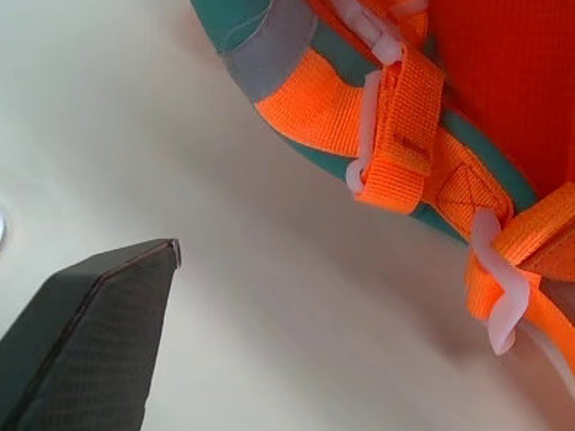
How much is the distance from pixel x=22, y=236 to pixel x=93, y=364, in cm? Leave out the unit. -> 15.3
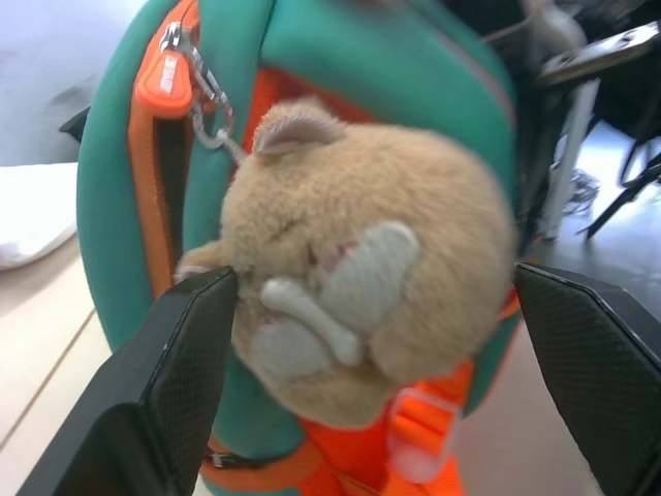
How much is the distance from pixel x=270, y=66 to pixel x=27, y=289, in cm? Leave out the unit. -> 47.1
